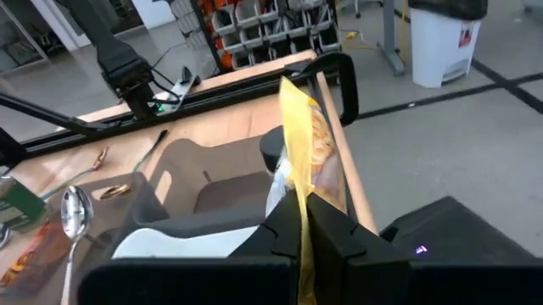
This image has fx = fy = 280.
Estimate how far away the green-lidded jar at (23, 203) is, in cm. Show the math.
True size ~ 7.5 cm
Opposite edges: (23, 185), (23, 232)
Size in the image = 232 - 185 = 47 px
Distance = focal length * true size / size in the image = 280 * 7.5 / 47 = 44.7 cm
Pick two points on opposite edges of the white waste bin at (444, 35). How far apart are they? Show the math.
True size ~ 39.6 cm
Opposite edges: (411, 46), (471, 57)
Size in the image = sqrt((471 - 411)**2 + (57 - 46)**2) = 61 px
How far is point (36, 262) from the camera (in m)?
0.36
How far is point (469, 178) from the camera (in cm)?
127.0
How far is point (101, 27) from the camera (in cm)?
51.1
